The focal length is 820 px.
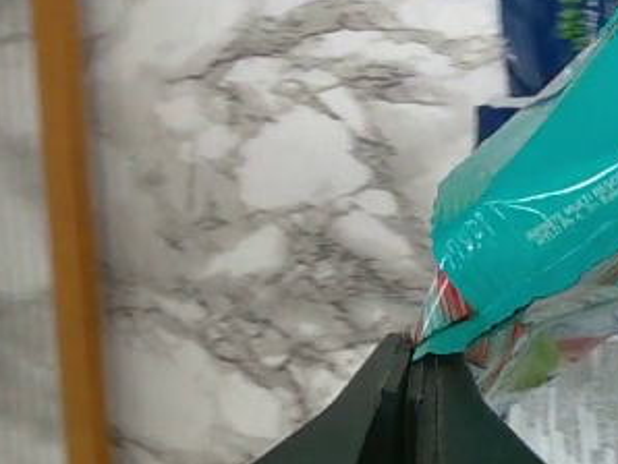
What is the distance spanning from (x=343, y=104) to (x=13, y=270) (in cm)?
18.4

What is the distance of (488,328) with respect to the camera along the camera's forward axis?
4.88 inches

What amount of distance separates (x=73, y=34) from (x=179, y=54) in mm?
46

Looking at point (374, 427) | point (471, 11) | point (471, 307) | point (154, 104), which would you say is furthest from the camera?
point (154, 104)

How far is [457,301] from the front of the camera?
0.12m

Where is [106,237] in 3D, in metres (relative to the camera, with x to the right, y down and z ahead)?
(-0.087, 0.002, 0.377)

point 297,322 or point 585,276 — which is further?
point 297,322

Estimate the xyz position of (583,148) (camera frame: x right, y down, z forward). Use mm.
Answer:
(44, -14, 127)

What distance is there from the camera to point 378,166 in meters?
0.31

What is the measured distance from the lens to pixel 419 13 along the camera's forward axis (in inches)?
11.78

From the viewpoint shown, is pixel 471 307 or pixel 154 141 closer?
pixel 471 307

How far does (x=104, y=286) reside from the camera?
0.38 m

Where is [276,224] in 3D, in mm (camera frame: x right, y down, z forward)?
(-12, -3, 333)

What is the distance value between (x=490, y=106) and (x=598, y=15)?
5.0 cm

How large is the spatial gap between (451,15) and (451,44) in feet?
0.03

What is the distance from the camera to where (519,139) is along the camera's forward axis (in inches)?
5.38

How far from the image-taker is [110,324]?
1.237 feet

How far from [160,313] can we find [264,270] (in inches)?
2.20

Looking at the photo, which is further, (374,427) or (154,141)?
(154,141)

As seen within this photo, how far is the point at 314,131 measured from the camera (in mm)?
323

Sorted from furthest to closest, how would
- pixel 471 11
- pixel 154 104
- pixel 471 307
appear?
pixel 154 104
pixel 471 11
pixel 471 307

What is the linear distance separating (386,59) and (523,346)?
0.19m

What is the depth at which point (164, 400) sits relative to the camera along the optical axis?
0.36 metres
